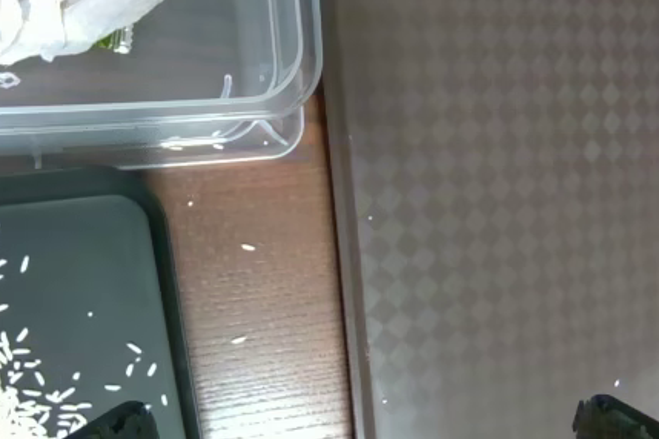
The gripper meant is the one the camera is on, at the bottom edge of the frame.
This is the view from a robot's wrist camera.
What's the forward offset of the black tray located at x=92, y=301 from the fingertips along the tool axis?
Approximately 12.4 cm.
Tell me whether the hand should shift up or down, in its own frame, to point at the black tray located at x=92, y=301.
Down.
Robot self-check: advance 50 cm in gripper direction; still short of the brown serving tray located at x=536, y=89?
No.
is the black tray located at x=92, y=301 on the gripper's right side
No.
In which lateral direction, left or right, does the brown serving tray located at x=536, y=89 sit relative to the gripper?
Right.
